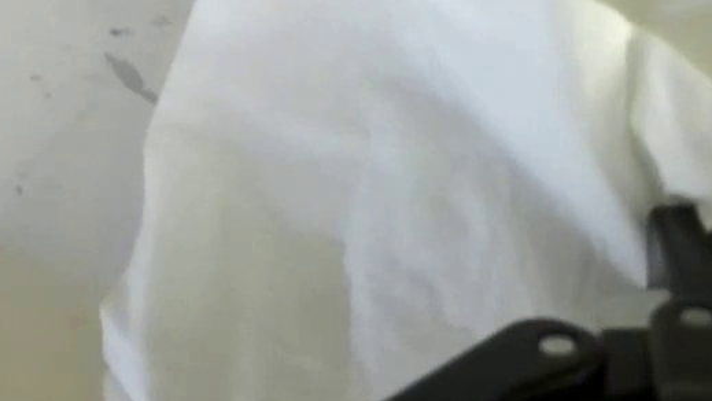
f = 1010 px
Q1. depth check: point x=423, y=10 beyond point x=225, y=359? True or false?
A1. false

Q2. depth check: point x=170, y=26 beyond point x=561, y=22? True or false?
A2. true

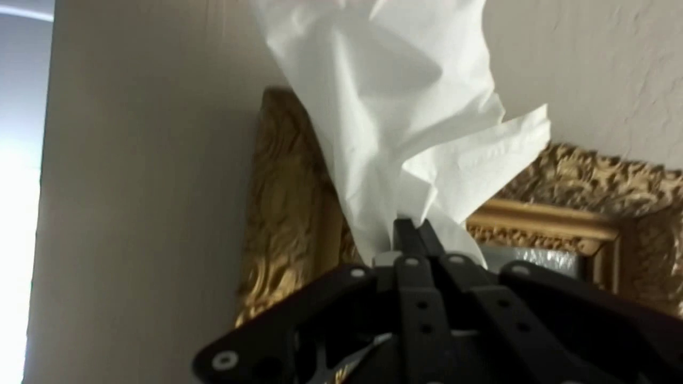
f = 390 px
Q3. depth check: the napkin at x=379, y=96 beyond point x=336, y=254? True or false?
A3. false

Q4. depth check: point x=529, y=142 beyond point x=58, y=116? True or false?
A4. false

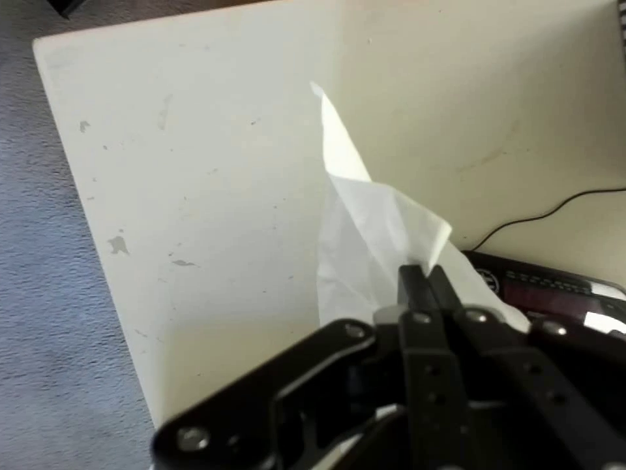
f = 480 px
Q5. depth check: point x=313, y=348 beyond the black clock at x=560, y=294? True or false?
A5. false

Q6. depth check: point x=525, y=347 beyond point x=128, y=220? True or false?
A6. false

